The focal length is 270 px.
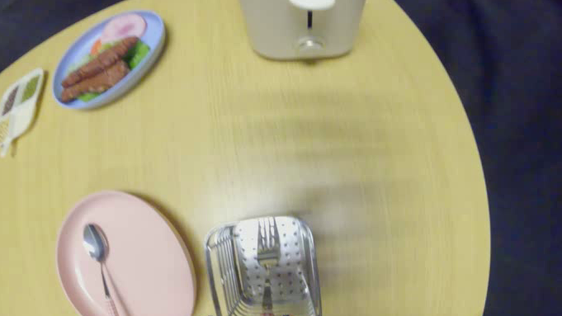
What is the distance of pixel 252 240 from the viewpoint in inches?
9.80

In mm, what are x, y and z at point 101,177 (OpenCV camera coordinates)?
(-225, 18, 280)

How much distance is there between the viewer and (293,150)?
28.3cm

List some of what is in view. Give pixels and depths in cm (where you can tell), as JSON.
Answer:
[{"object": "wire cutlery holder", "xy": [223, 280]}, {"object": "pink plate", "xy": [148, 266], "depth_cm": 24.7}, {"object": "spoon", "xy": [103, 266], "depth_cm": 24.4}, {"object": "small white divided dish", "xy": [17, 107]}]

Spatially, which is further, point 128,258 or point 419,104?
point 419,104

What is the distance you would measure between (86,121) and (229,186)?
0.24m

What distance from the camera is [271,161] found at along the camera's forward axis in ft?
0.92

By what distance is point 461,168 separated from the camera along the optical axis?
10.73 inches

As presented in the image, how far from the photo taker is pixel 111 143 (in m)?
0.29

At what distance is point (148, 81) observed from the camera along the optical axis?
1.027 ft

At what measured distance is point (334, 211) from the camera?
0.26 m

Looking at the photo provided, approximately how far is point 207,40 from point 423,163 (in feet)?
1.07

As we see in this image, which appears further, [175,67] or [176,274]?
[175,67]

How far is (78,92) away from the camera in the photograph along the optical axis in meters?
0.28

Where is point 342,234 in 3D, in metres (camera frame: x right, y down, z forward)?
(0.064, 0.088, 0.258)

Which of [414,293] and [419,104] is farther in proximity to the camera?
[419,104]

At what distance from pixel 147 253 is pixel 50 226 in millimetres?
184

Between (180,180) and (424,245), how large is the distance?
0.29 meters
